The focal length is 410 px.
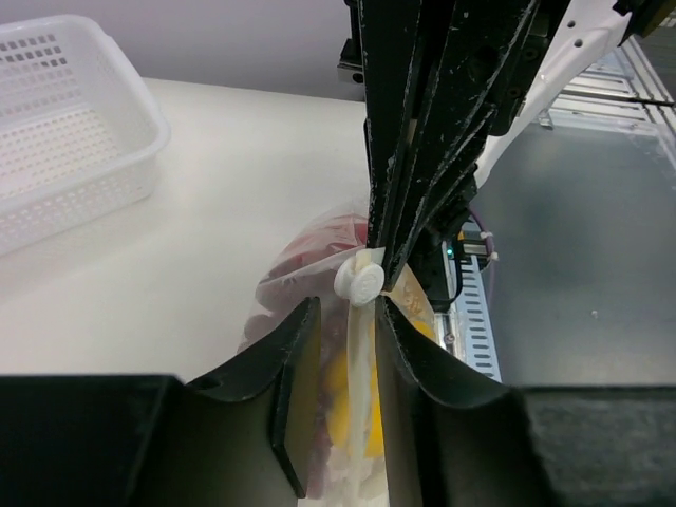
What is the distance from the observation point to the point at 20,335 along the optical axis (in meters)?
0.404

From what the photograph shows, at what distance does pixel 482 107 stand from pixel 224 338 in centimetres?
36.0

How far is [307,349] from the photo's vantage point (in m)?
0.112

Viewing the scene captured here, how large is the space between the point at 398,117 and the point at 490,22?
3.4cm

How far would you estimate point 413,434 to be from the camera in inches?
2.55

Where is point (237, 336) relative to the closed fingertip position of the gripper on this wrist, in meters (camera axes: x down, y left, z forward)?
(0.067, 0.113, 0.284)

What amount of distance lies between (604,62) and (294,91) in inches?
25.14

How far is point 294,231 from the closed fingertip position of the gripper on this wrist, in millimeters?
371

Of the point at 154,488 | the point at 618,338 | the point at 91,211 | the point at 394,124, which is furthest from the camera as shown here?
the point at 618,338

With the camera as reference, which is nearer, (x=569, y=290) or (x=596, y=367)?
(x=596, y=367)

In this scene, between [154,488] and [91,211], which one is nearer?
[154,488]

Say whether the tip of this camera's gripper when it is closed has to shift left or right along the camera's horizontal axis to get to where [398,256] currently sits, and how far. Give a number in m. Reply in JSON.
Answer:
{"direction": "right", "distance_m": 0.018}

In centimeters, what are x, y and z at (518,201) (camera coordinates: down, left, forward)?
(-7.6, -25.1, 59.1)

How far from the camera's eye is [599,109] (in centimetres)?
73.8

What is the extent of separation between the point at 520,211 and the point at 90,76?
610 mm

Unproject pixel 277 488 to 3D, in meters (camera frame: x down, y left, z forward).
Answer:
(0.044, 0.012, 0.077)

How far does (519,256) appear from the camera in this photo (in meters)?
0.541

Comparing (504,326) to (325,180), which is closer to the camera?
(504,326)

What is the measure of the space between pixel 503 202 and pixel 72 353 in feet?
1.823

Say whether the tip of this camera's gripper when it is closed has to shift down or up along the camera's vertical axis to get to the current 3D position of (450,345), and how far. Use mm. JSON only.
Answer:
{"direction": "down", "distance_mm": 84}

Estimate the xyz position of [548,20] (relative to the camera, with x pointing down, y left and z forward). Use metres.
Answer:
(-0.076, -0.067, 0.133)

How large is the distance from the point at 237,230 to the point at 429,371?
0.443 m

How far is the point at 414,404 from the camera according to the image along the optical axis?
0.216 ft

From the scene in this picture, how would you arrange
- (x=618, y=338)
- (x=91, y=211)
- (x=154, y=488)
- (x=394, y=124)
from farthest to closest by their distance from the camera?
(x=618, y=338) > (x=91, y=211) > (x=394, y=124) > (x=154, y=488)

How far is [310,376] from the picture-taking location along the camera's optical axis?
12.0 cm

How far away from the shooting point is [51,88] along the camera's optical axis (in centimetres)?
53.2

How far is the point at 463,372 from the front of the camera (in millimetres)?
85
